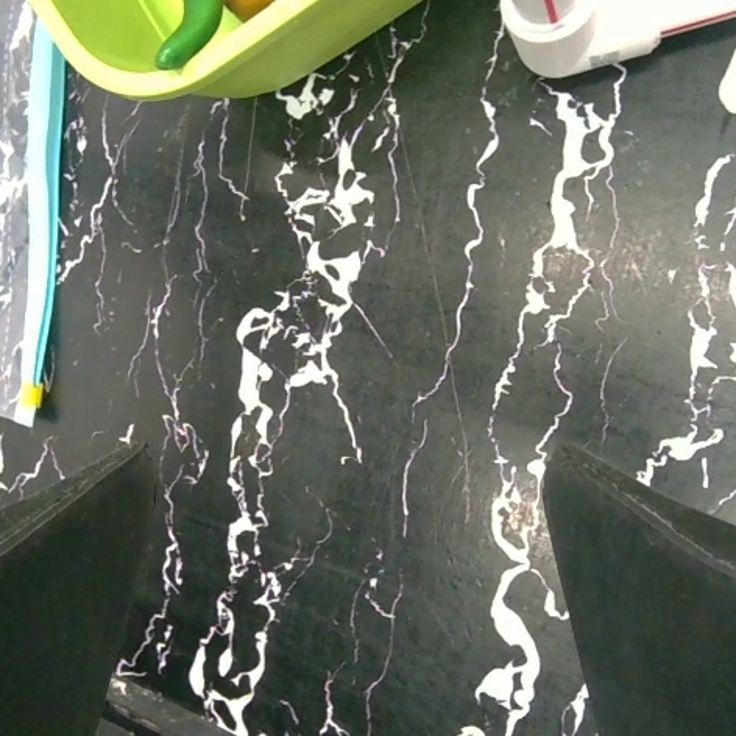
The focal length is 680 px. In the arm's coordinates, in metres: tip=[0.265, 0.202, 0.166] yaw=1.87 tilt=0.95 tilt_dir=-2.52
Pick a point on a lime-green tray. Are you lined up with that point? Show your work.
Lime-green tray: at (109, 25)
Where the gripper would land if lowered vertically: (492, 413)
Offset right in the picture ≈ -0.150 m
Offset up in the picture ≈ 0.169 m
Picture right, in the arm's axes = (cos(yaw), sin(yaw)) = (cos(1.87), sin(1.87)) = (-0.295, 0.956)
Picture up, in the arm's axes = (-sin(yaw), cos(yaw)) = (-0.956, -0.295)
Move = offset right * picture right + offset up * picture up = -0.150 * (-0.295, 0.956) + 0.169 * (-0.956, -0.295) = (-0.117, -0.193) m
New position = tip + move = (0.265, 0.202) + (-0.117, -0.193) = (0.148, 0.009) m
Distance to move = sqrt((-0.117)^2 + (-0.193)^2) = 0.226 m
Lined up (within 0.02 m)? 0.226 >= 0.02, so no
